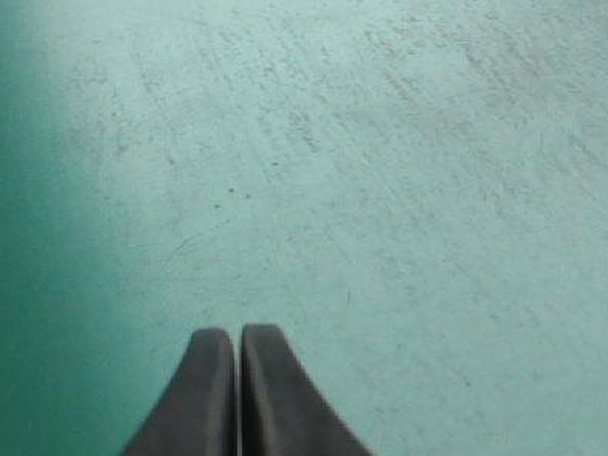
* **camera range to the spot at <162, 172>:** 41.3cm.
* **the spot at <362, 233> depth (from camera):** 37.1cm.
* **estimated 3D distance, the spot at <100, 86> to the spot at <362, 233>:** 21.3cm.
* **depth reading for the spot at <573, 143>:** 40.8cm.
* **the spot at <393, 269> depth (from camera):** 35.4cm.
* **how much farther the spot at <416, 47> is than the spot at <422, 326>:** 15.3cm.
* **distance from camera to the spot at <100, 86>:** 47.9cm.
